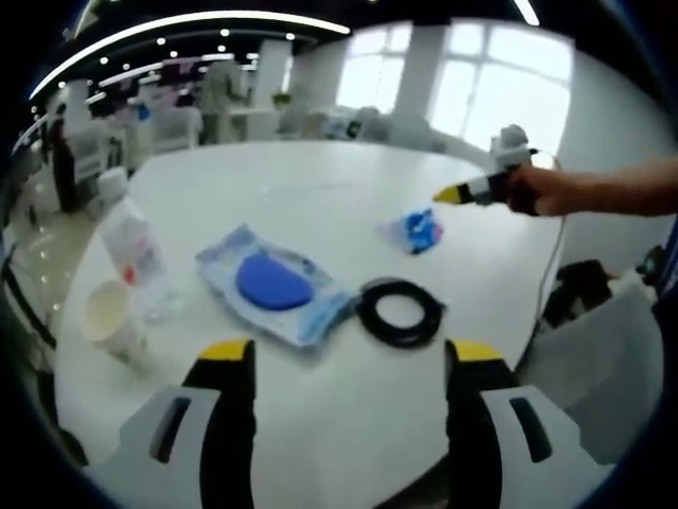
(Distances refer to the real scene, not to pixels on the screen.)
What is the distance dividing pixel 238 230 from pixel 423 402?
1.075 feet

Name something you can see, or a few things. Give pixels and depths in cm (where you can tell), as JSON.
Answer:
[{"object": "paper cup", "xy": [106, 313]}, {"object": "chair", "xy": [604, 361]}, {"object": "black cable coil", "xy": [399, 313]}, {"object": "round white table", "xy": [318, 170], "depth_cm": 67.2}, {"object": "clear plastic bottle", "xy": [132, 249]}, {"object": "small blue packet", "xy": [421, 228], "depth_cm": 39.8}]

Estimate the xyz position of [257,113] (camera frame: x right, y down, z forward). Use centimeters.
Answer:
(-111.6, -168.7, 227.0)

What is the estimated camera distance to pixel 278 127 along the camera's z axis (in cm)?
246.3

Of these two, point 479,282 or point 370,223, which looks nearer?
point 479,282

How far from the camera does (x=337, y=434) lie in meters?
0.148

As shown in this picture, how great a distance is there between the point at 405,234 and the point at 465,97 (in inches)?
103.43

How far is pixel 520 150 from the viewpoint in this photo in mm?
217

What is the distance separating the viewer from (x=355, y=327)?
25.0cm

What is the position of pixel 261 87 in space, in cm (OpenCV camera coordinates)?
(-202.0, -378.3, 396.2)

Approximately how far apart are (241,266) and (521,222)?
102.4 centimetres

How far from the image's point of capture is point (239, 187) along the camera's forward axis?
489mm

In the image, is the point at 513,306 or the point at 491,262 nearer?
the point at 513,306

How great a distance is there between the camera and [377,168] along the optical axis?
2.680 ft

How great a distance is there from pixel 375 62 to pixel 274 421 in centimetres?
425.4

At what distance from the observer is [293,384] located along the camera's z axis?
182 millimetres

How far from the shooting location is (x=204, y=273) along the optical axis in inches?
9.71

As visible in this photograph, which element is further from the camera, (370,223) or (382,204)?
(382,204)
